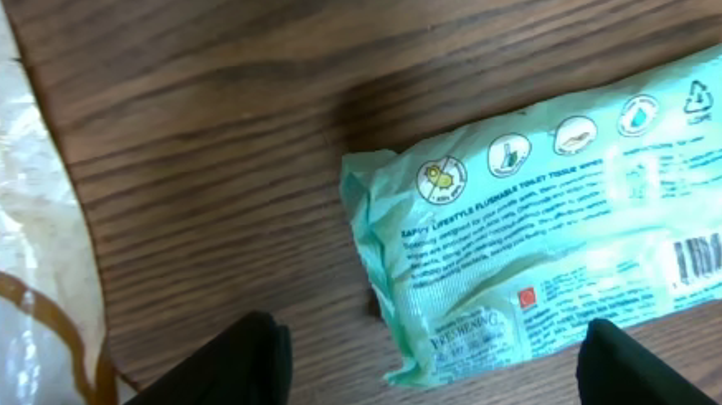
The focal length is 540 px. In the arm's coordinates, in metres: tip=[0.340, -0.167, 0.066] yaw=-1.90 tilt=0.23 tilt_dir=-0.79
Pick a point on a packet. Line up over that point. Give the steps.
Packet: at (551, 219)
Where the gripper would land: (408, 244)
Error right in the image ~ 0.039 m
Error up in the image ~ 0.005 m
Image right, in the arm's axes = (cos(yaw), sin(yaw)) = (cos(-1.90), sin(-1.90)) = (-0.323, -0.946)
Image up, in the arm's axes = (-sin(yaw), cos(yaw)) = (0.946, -0.323)
Move = error right * image right + error up * image up = 0.039 * (-0.323, -0.946) + 0.005 * (0.946, -0.323) = (-0.008, -0.039) m
Goal = tip + move = (0.340, -0.167) + (-0.008, -0.039) = (0.332, -0.206) m
Distance to move = sqrt((-0.008)**2 + (-0.039)**2) = 0.040 m
Lined up to begin with (within 0.02 m)? 0.040 >= 0.02, so no
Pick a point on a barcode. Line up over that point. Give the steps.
Barcode: at (712, 253)
Where the gripper would land: (408, 244)
Error right in the image ~ 0.090 m
Error up in the image ~ -0.010 m
Image right, in the arm's axes = (cos(yaw), sin(yaw)) = (cos(-1.90), sin(-1.90)) = (-0.323, -0.946)
Image up, in the arm's axes = (-sin(yaw), cos(yaw)) = (0.946, -0.323)
Move = error right * image right + error up * image up = 0.090 * (-0.323, -0.946) + (-0.010) * (0.946, -0.323) = (-0.039, -0.082) m
Goal = tip + move = (0.340, -0.167) + (-0.039, -0.082) = (0.301, -0.249) m
Distance to move = sqrt((-0.039)**2 + (-0.082)**2) = 0.091 m
Lined up to begin with (within 0.02 m)? 0.091 >= 0.02, so no
